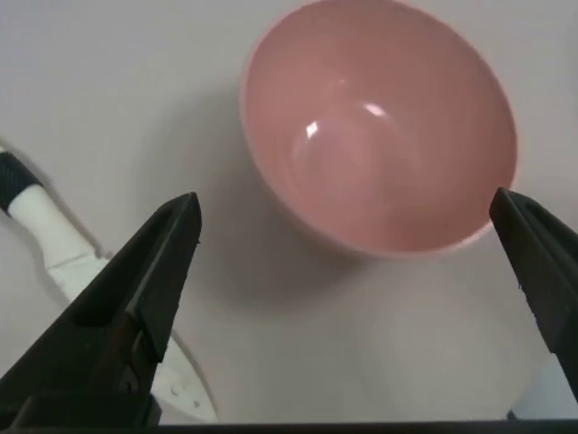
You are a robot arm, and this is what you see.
Work out how far the bowl located at (x=381, y=133) is from the camera's viewpoint. (Unit: centimetres) Format: JSON -> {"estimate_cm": 26.3}
Guess how far the white utensil located at (x=43, y=223) is from the lens. (Unit: centimetres) Format: JSON -> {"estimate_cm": 21.0}
What's the z-distance of the spot at (x=266, y=113) from the camera in centimetres? Format: JSON -> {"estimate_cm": 22.1}
quick q: the spot at (x=477, y=358) farther from cam than the spot at (x=562, y=46)? Format: JSON -> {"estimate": false}
What's farther from the viewpoint: the spot at (x=174, y=80) or the spot at (x=4, y=223)? Format: JSON -> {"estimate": "spot at (x=174, y=80)"}
